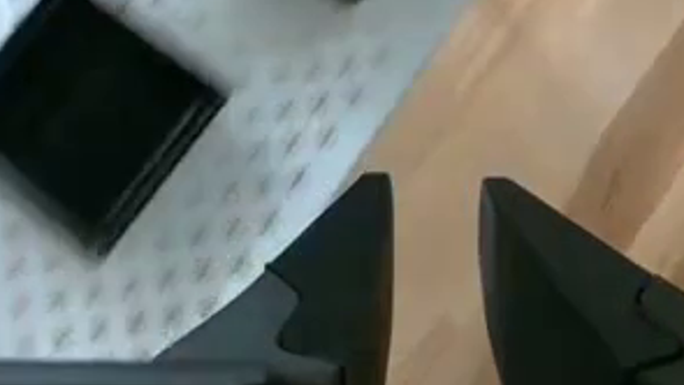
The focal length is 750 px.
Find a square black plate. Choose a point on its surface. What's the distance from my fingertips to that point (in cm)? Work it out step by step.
Where the fingertips would meet: pixel (450, 216), depth ~ 11.0 cm
Square black plate: pixel (84, 112), depth ~ 22.2 cm
Forward = object depth - fingertip depth = 22.2 - 11.0 = 11.2 cm
Right of the fingertips ~ -9.8 cm
Down from the fingertips ~ -1.1 cm
Straight-line distance = sqrt(forward**2 + right**2 + down**2) = sqrt(11.2**2 + (-9.8)**2 + (-1.1)**2) = 14.9 cm
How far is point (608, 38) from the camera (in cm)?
40.0
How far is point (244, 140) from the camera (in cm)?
24.2
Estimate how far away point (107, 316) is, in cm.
23.0
